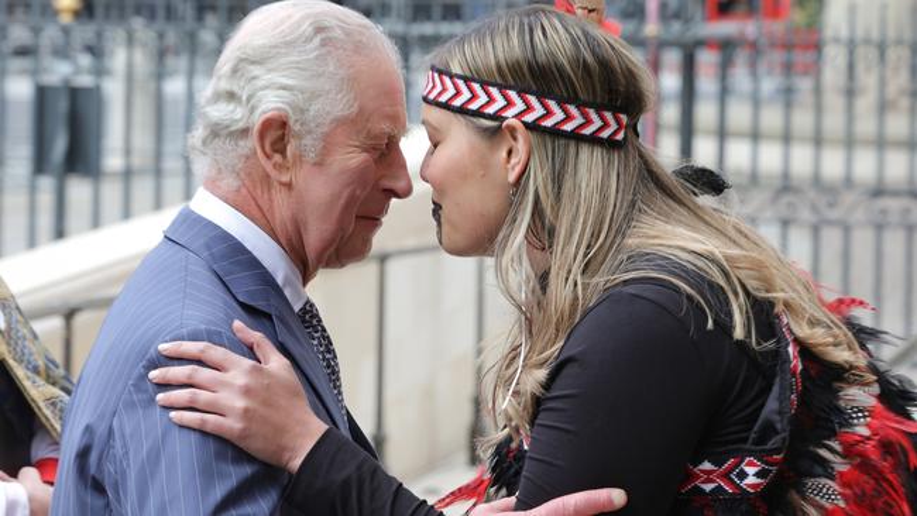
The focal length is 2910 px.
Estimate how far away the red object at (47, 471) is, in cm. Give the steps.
Edge pixels: (49, 457), (49, 485)
Actual size ~ 5.7 cm
Size in the image = 485 - 457 = 28 px
Distance = focal length * actual size / size in the image = 2910 * 5.7 / 28 = 592.4 cm
